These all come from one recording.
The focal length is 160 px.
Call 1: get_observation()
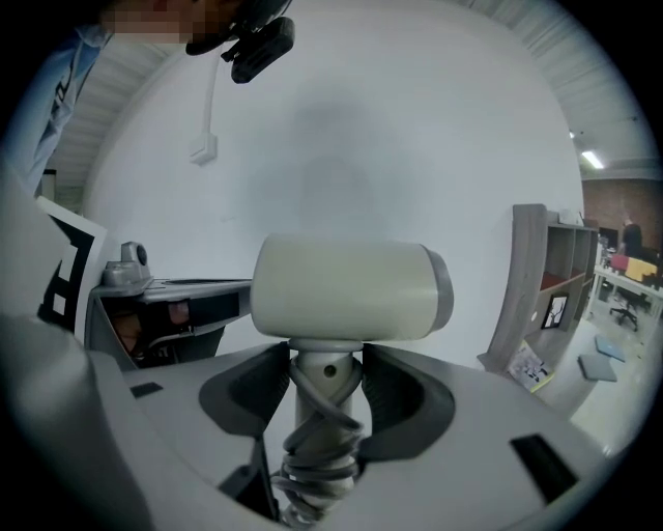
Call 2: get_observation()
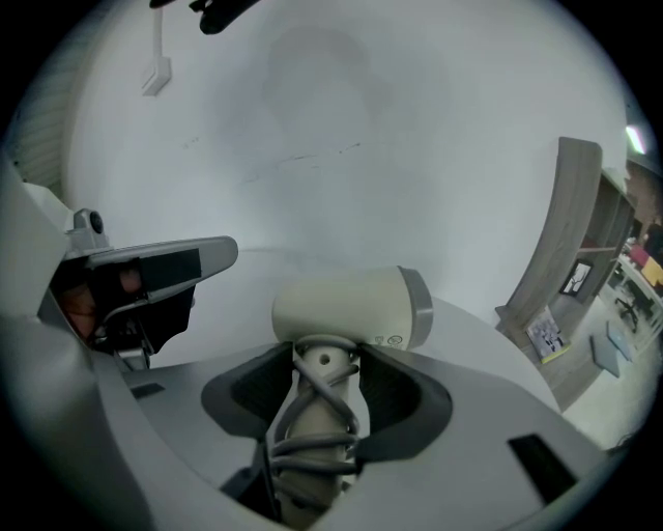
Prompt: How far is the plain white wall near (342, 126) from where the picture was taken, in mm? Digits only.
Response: 217

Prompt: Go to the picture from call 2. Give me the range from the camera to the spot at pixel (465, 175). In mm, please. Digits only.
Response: 226

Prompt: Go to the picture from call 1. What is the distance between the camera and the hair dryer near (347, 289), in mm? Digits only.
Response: 73

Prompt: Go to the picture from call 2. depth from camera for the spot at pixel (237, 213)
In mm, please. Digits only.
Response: 334

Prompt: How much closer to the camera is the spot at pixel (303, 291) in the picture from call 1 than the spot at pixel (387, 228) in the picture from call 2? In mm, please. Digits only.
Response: 244

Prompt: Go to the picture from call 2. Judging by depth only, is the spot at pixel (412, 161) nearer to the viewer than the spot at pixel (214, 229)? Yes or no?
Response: yes

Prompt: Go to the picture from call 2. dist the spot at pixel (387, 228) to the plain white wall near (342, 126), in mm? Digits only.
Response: 214

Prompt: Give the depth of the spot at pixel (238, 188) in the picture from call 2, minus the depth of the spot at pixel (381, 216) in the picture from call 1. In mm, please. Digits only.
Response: -77

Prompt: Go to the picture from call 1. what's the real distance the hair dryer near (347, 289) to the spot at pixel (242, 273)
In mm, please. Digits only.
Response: 474

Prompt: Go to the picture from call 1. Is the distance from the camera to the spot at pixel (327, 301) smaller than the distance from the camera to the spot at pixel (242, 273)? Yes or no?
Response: yes

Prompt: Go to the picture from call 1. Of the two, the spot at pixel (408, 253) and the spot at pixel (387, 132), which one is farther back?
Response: spot at pixel (387, 132)

